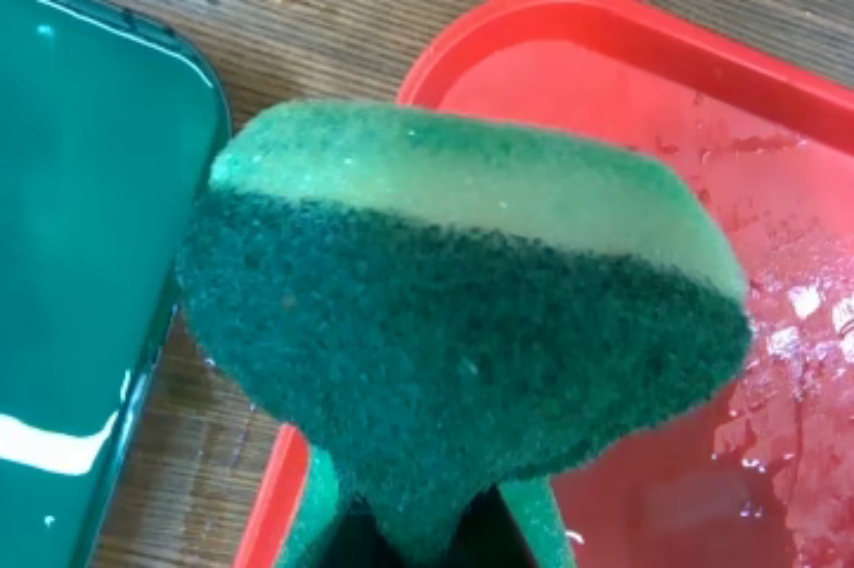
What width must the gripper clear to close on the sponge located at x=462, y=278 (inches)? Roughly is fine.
2 inches
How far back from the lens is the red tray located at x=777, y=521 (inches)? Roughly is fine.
11 inches
